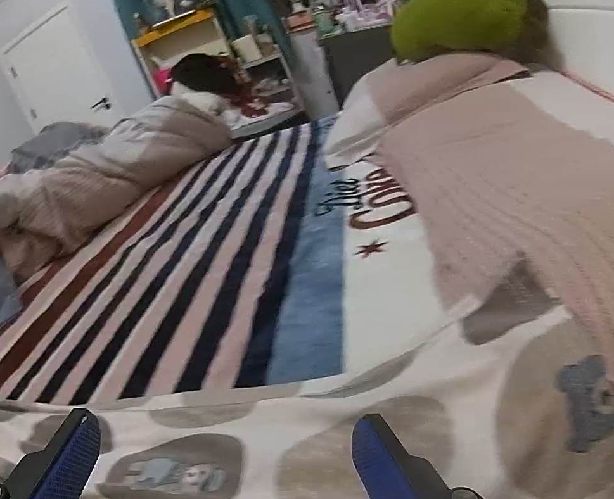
Q: Please verify whether the lens is less than 40 cm from the surface at x=187, y=404. Return a boolean.
A: True
Q: Please verify whether the lens is less than 40 cm from the surface at x=61, y=278. Return a boolean.
A: False
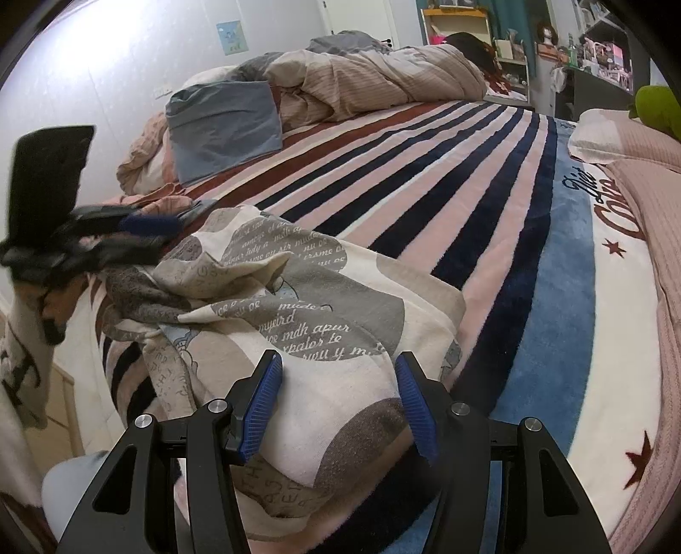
Q: Please verify whether the lens is less than 40 cm from the surface at x=117, y=302. Return a boolean.
A: True
Q: Please verify whether the lens is less than 10 cm from the surface at x=357, y=295. Return a boolean.
A: False
